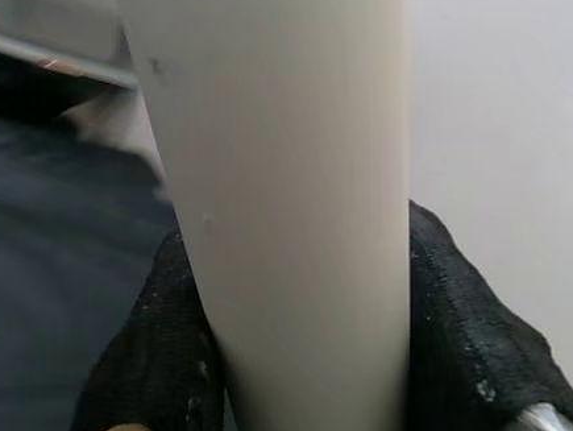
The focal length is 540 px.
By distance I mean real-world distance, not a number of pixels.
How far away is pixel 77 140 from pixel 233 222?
2.542 feet

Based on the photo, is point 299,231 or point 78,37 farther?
point 78,37

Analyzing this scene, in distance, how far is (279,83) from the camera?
0.054 m

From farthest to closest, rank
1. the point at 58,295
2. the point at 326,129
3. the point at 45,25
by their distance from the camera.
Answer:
the point at 45,25 > the point at 58,295 > the point at 326,129

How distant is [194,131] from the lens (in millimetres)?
56

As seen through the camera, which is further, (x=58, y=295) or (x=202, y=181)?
(x=58, y=295)

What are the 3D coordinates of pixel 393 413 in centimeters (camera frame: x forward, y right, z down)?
(7.0, 1.4, 2.6)

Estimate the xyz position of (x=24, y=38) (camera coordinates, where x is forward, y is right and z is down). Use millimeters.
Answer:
(830, -419, -283)

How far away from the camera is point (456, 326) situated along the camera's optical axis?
6.1cm

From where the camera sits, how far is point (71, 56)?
0.868m

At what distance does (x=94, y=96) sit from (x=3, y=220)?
537 mm

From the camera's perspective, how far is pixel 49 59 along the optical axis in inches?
33.54

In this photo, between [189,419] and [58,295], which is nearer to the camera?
[189,419]

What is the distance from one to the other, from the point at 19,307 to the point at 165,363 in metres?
0.343

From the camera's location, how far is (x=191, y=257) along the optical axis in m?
0.063

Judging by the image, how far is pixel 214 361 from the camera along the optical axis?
6.6cm

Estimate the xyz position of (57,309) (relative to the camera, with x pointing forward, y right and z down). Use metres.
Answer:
(0.371, -0.163, 0.067)

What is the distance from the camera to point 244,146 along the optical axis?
55 mm

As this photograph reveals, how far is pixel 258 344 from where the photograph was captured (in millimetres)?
63

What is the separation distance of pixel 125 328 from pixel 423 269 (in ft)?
0.126

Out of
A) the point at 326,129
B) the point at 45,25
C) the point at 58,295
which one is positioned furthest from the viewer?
the point at 45,25

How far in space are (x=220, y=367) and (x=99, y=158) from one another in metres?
0.742

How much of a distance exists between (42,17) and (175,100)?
90.5 cm
